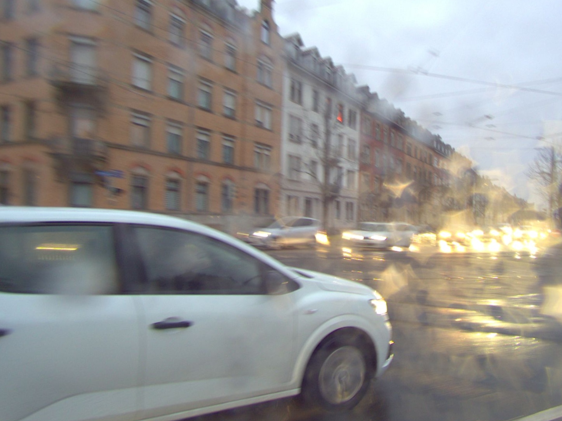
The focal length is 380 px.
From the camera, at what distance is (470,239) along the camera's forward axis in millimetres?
27874

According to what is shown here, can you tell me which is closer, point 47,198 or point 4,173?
point 47,198

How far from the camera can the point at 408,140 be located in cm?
6052

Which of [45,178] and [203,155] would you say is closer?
[45,178]

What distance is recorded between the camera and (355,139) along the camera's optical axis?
45.7m

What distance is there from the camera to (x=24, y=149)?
22818 millimetres

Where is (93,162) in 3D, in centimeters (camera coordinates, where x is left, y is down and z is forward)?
(975, -239, 2121)

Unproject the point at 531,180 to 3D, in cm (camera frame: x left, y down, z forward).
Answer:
(-1817, -211, 2615)

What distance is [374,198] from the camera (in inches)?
1981

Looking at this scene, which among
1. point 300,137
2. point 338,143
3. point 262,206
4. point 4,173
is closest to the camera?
point 4,173

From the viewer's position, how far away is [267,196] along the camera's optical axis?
33000 millimetres

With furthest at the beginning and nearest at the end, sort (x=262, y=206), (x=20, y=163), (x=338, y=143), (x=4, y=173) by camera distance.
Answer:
1. (x=338, y=143)
2. (x=262, y=206)
3. (x=4, y=173)
4. (x=20, y=163)

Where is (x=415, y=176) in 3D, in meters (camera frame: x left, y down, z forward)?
(-13.15, -3.22, 36.28)

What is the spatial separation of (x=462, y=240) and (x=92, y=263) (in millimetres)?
29691

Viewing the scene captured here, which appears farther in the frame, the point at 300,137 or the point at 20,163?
the point at 300,137

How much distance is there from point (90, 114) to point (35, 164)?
392cm

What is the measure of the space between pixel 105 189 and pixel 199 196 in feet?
24.0

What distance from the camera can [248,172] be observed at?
31047mm

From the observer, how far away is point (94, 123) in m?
22.2

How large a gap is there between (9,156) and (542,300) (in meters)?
35.0

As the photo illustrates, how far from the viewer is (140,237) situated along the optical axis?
2.46m

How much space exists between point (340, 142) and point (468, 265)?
32.7m

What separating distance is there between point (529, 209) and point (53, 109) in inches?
1217
